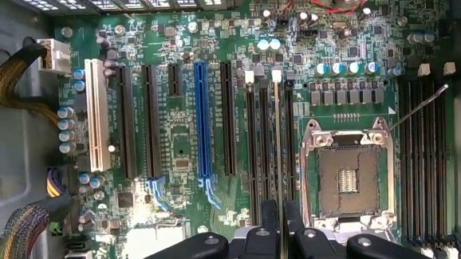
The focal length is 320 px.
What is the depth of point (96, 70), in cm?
23.8
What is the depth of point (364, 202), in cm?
26.0
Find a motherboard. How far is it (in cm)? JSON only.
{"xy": [201, 115], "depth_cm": 24.8}
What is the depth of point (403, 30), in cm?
25.8
